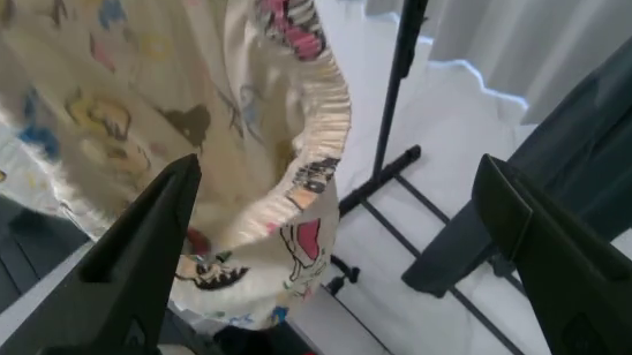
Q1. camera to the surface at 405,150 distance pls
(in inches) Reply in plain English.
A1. The range from the camera to the surface at 405,150 is 48.5 inches.

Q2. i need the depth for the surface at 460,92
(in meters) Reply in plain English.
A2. Seen from the camera, the surface at 460,92 lies at a depth of 1.357 meters.

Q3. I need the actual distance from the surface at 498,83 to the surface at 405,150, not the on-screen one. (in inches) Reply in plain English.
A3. Measured in 3D, the distance from the surface at 498,83 to the surface at 405,150 is 17.2 inches.

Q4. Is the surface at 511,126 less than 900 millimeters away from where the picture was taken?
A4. No.

